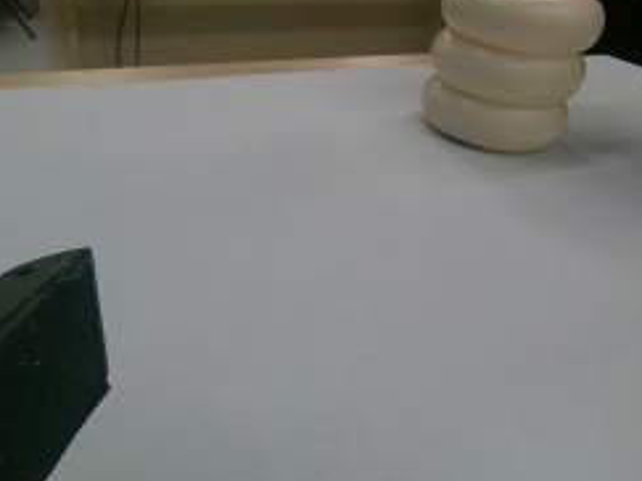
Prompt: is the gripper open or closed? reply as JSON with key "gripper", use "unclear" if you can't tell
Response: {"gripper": "unclear"}

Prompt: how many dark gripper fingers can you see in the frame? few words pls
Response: Just one

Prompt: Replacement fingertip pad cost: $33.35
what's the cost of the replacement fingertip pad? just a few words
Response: $33.35

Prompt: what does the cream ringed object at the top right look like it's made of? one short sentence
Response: It looks like smooth, slightly glossy plastic.

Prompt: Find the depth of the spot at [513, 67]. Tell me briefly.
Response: Roughly 14.0 inches.

